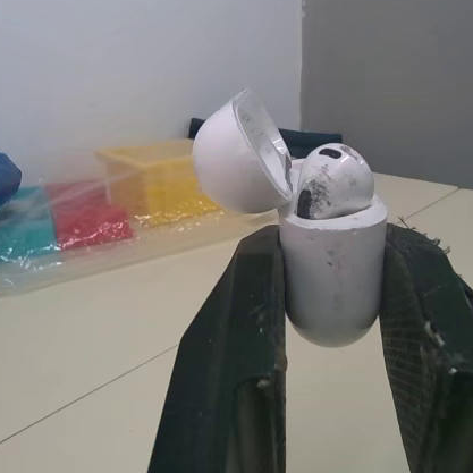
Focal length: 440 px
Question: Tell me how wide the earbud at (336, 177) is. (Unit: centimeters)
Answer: 1.4 centimetres.

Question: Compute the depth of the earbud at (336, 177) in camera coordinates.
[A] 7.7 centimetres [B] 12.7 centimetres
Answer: A

